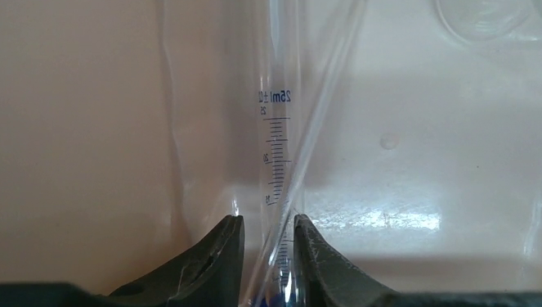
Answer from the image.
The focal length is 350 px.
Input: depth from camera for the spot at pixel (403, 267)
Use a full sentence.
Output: The distance from the camera to the spot at pixel (403, 267) is 18.3 cm.
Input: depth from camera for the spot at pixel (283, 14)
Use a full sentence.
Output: The distance from the camera to the spot at pixel (283, 14) is 15.2 cm.
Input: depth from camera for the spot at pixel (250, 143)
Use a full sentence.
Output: The distance from the camera to the spot at pixel (250, 143) is 16.9 cm.
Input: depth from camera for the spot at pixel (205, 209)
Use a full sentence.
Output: The distance from the camera to the spot at pixel (205, 209) is 18.3 cm.
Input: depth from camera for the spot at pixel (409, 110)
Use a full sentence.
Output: The distance from the camera to the spot at pixel (409, 110) is 16.1 cm.
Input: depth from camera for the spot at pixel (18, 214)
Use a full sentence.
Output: The distance from the camera to the spot at pixel (18, 214) is 19.3 cm.
